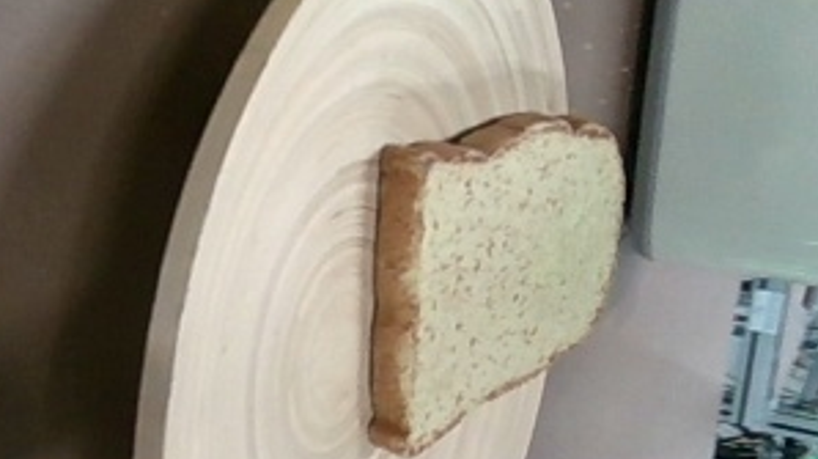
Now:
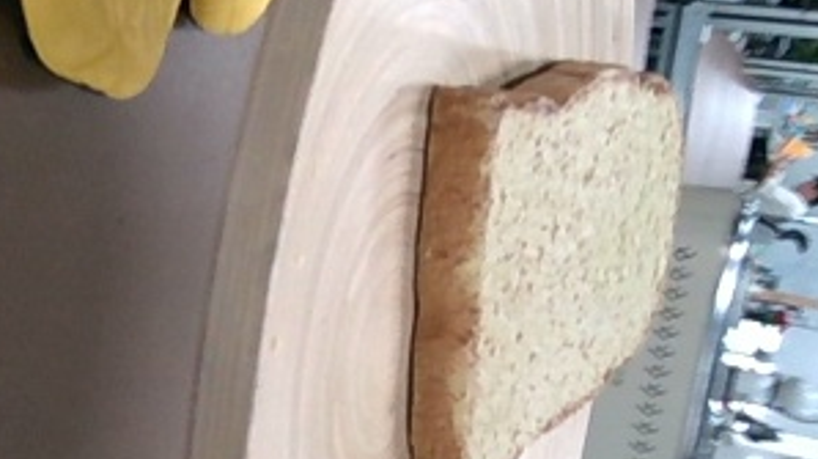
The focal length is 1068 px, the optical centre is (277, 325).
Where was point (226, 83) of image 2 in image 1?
out of view
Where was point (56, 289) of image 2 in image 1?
out of view
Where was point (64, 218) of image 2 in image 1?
out of view
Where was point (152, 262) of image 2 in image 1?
out of view
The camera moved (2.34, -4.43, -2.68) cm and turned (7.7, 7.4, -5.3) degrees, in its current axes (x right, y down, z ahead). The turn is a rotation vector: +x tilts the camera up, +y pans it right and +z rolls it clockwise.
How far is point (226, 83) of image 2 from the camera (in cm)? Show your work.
Match in image 1: out of view, so can't triangulate
Depth ~ 40.2 cm
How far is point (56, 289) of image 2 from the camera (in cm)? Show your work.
Match in image 1: out of view, so can't triangulate
Depth ~ 33.2 cm
